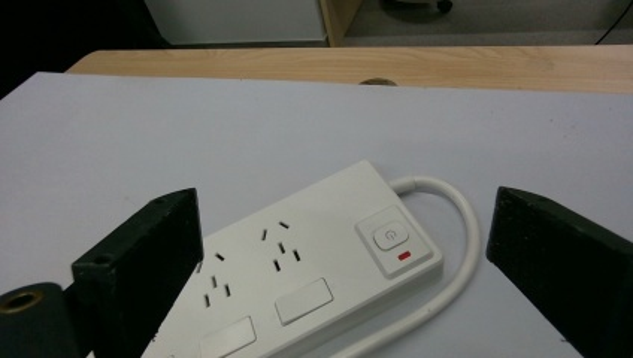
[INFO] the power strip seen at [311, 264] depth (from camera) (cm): 18.2
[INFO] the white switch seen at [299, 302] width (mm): 13
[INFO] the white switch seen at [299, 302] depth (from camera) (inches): 6.7
